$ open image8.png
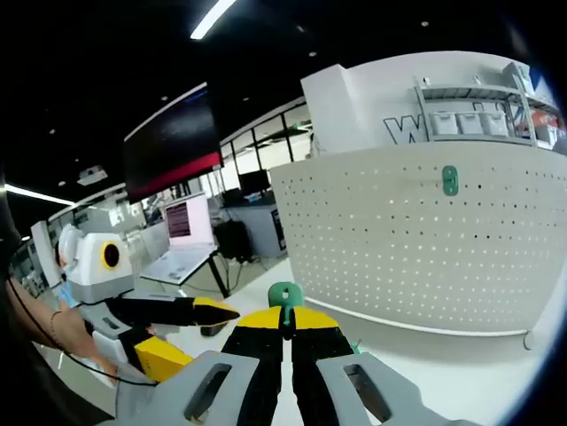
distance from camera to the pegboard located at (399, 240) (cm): 28.1
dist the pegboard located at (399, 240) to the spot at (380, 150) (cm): 15.3
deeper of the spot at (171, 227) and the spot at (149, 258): spot at (149, 258)
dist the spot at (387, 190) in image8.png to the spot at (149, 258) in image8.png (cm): 441.4
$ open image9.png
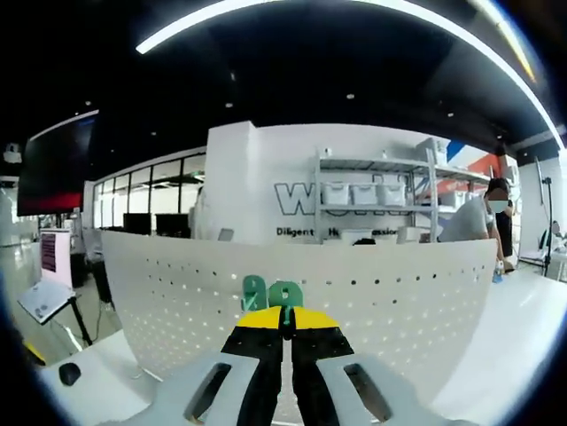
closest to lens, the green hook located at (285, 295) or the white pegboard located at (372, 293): green hook
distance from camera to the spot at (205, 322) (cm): 20.9
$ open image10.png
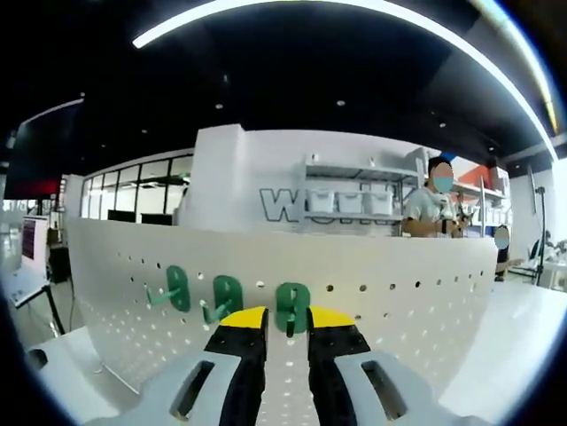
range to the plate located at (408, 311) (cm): 12.4
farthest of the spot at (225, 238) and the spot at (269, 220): spot at (269, 220)
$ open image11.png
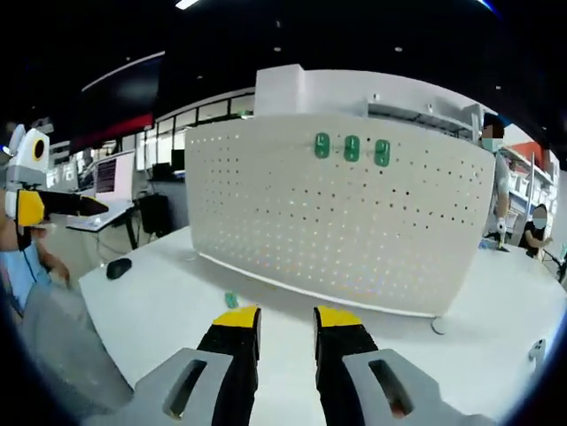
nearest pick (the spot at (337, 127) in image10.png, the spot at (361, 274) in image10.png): spot at (361, 274) in image10.png
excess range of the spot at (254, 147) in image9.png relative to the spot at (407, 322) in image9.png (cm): 250.4
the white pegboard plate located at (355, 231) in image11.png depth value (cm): 32.5
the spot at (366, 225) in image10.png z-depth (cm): 250.3
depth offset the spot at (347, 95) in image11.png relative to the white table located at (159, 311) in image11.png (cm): 193.8
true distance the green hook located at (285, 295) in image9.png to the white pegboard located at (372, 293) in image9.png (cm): 10.8
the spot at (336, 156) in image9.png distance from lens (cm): 203.0
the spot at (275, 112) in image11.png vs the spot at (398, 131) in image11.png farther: spot at (275, 112) in image11.png
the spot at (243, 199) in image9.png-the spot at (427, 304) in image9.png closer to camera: spot at (427, 304) in image9.png
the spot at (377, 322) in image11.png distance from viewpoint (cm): 31.2
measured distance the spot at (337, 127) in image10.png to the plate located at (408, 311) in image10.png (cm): 285.5
